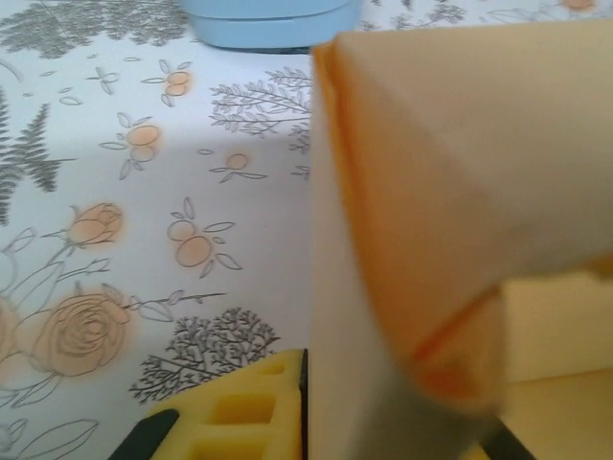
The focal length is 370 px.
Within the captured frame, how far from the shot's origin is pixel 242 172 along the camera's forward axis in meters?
0.151

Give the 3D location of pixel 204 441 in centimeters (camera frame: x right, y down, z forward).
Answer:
(-1.6, 3.3, 5.7)

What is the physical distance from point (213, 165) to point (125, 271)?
2.09 inches

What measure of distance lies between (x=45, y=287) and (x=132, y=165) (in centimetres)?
5.5

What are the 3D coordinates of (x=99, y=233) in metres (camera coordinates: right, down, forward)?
(-0.077, 0.001, 0.136)

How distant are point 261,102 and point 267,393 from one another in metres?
0.136

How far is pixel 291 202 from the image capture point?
0.476 ft

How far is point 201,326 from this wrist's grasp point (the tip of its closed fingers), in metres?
0.046

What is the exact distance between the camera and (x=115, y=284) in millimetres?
127

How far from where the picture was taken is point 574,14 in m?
0.214

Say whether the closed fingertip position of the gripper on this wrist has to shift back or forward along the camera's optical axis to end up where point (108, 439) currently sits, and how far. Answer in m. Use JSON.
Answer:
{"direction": "back", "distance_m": 0.038}

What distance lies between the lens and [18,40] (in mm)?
184

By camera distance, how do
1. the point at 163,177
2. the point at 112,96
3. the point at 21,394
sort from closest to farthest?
the point at 21,394 < the point at 163,177 < the point at 112,96

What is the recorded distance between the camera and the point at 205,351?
117 millimetres

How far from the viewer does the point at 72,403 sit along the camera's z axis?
10.9 centimetres

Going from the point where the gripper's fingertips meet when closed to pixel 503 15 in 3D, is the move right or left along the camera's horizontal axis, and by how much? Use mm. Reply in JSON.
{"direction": "right", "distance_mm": 109}

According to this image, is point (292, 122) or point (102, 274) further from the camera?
point (292, 122)

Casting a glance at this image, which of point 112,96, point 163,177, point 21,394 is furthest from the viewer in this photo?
point 112,96

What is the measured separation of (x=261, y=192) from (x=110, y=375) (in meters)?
0.080

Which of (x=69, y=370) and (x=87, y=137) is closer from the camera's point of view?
(x=69, y=370)

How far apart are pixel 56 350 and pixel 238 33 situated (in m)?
0.148

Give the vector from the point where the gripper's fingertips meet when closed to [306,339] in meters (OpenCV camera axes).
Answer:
(-0.003, 0.001, 0.027)

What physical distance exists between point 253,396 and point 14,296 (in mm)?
104

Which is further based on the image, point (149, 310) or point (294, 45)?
point (294, 45)

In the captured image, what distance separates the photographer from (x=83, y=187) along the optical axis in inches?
5.70

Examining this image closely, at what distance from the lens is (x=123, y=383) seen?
0.112 metres

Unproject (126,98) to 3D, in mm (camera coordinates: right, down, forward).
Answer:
(-83, -60, 168)
